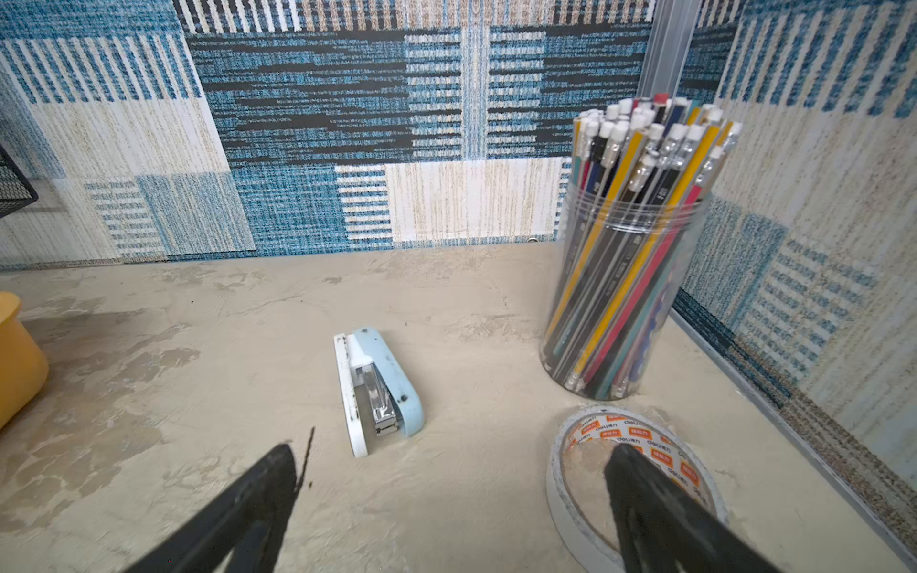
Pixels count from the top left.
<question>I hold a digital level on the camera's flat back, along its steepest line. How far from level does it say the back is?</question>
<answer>around 57°</answer>
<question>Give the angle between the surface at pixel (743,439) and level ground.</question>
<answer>around 0°</answer>
